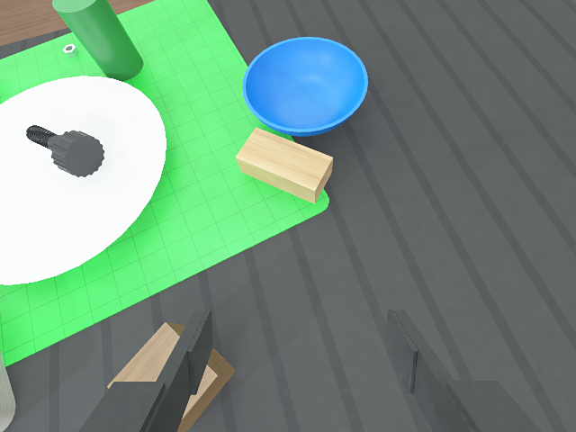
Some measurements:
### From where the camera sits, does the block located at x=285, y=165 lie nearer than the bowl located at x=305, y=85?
yep

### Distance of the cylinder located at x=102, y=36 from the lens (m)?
0.295 m

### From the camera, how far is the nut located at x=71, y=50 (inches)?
14.0 in

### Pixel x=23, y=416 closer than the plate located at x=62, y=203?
yep

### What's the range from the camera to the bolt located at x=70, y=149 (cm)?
26.0 cm

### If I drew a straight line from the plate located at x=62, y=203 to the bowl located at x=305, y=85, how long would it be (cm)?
25.2 cm

